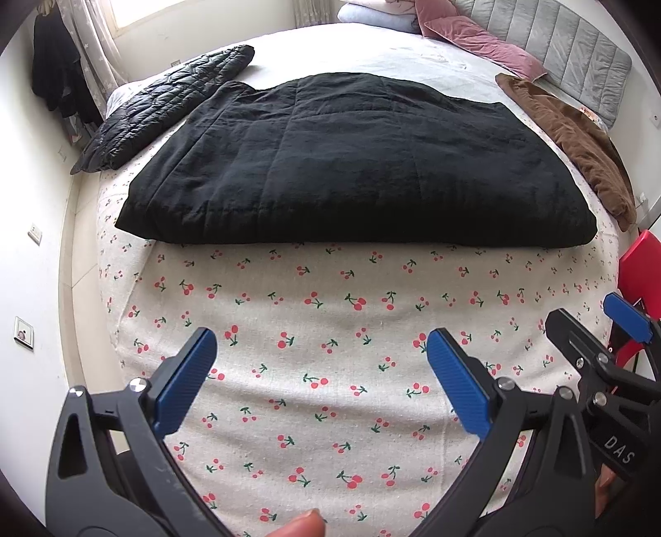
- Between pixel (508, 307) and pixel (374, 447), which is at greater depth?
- pixel (508, 307)
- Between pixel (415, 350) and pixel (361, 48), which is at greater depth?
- pixel (361, 48)
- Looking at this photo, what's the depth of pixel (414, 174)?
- 217 millimetres
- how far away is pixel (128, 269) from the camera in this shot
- 230 millimetres
